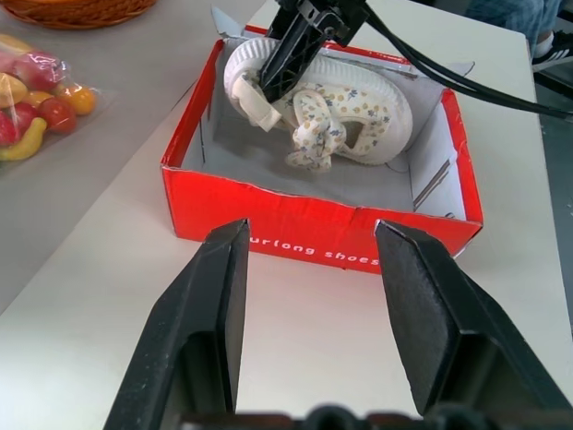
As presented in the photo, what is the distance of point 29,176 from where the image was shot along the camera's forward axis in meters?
0.287

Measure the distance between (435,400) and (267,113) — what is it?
0.220m

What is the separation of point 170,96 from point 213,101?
0.078 meters

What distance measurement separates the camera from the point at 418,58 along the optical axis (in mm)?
255

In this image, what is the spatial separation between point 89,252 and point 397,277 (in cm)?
24.2

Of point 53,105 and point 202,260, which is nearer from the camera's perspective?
point 202,260

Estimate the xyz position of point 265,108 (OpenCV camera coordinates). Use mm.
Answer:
(-15, -75, 254)

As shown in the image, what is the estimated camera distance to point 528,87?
46.0 centimetres

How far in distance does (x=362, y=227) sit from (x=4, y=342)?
9.14 inches

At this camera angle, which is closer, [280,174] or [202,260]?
[202,260]

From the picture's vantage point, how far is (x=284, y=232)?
24.1 centimetres

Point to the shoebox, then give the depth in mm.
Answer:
(320,235), 241 mm

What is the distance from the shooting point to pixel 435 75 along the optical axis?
10.07 inches

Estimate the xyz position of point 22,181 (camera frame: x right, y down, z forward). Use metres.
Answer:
(-0.210, -0.027, 0.283)

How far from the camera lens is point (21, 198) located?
10.82 inches

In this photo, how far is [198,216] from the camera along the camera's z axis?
0.794 feet

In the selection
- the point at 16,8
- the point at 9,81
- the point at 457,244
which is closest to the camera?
the point at 457,244

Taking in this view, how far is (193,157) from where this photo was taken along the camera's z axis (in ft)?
0.890
